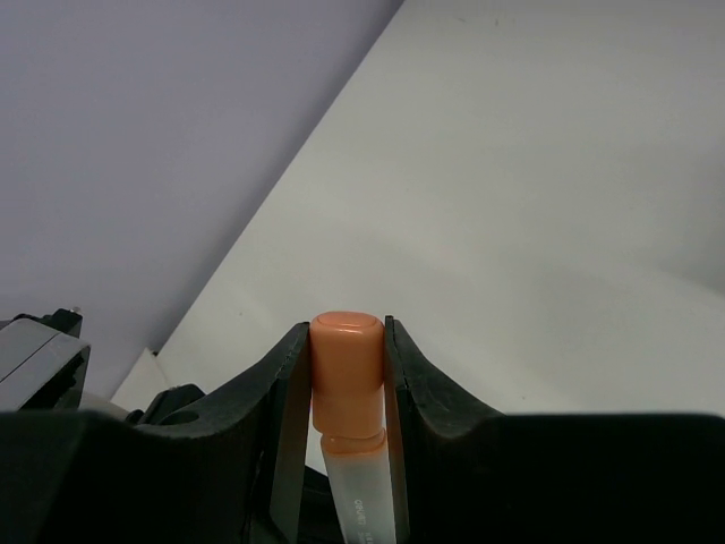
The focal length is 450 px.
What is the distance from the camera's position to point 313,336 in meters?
0.135

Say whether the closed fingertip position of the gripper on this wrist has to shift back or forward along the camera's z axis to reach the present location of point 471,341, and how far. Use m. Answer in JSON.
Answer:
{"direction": "forward", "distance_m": 0.191}

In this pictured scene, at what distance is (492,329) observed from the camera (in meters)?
0.336

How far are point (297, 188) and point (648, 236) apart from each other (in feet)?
1.279

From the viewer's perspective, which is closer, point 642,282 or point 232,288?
point 642,282

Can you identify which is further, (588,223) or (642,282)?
(588,223)

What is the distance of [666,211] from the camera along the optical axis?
11.75 inches

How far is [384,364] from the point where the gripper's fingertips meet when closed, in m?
0.026

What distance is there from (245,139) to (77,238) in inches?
9.06

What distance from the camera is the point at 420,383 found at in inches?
3.63

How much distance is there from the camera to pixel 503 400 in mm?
309

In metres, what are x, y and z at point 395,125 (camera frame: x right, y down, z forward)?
(0.035, -0.169, 0.503)

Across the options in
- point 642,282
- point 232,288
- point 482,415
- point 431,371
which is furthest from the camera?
point 232,288

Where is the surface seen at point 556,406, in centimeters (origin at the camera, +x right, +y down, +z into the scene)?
(12.4, 8.5, 28.8)

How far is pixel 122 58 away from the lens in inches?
18.33

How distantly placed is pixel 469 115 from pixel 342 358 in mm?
375

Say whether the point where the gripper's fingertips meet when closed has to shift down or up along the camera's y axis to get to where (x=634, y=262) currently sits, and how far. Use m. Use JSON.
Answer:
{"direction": "up", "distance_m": 0.028}

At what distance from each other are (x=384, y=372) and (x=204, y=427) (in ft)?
0.219

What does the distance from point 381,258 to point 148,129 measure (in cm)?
31.2

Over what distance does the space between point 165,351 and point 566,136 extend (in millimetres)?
522

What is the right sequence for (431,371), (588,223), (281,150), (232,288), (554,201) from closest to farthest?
(431,371)
(588,223)
(554,201)
(232,288)
(281,150)

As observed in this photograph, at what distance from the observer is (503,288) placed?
34.4 centimetres

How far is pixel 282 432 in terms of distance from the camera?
0.087 m

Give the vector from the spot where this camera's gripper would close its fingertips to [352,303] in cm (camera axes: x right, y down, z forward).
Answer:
(-0.6, 0.7, 27.6)

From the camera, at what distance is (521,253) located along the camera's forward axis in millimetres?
347

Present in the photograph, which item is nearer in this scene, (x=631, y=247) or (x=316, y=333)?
(x=316, y=333)

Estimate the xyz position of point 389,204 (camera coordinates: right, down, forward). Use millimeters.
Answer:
(25, -72, 455)
